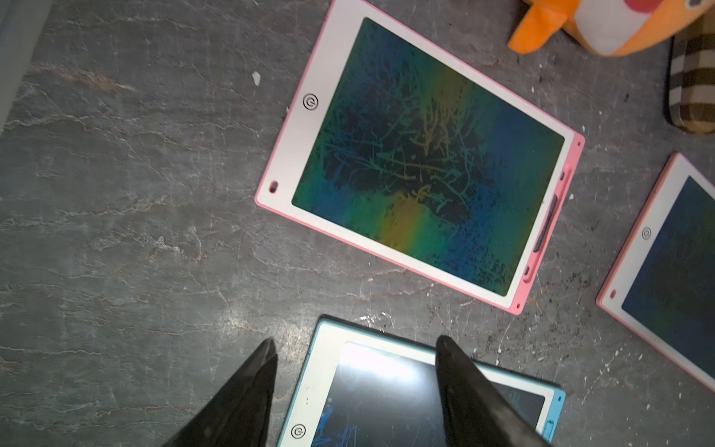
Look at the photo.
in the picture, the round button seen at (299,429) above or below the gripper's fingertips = below
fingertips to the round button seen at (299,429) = 0.052 metres left, 0.175 metres down and 0.058 metres forward
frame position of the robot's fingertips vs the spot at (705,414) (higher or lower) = higher
